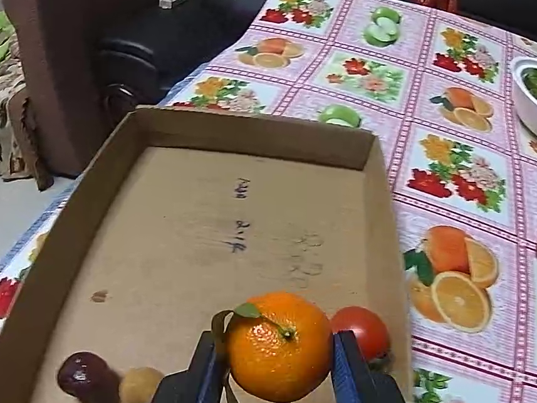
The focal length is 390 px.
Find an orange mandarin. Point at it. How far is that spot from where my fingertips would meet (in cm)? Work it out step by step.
Where the fingertips would meet: pixel (276, 343), depth ≈ 13.1 cm
Orange mandarin: pixel (280, 349), depth ≈ 10.5 cm
Ahead = object depth - fingertip depth = 10.5 - 13.1 = -2.6 cm
Right of the fingertips ≈ 0.1 cm
Down from the fingertips ≈ -0.5 cm
Distance = sqrt(ahead^2 + right^2 + down^2) = sqrt((-2.6)^2 + 0.1^2 + (-0.5)^2) = 2.6 cm
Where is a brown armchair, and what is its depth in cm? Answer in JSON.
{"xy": [76, 20], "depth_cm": 101.7}
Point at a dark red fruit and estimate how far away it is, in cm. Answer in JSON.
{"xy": [83, 377], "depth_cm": 16.9}
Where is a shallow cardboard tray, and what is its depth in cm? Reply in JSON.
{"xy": [183, 233], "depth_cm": 26.1}
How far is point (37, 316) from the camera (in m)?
0.20
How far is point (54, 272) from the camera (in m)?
0.21
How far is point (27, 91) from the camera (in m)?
1.13
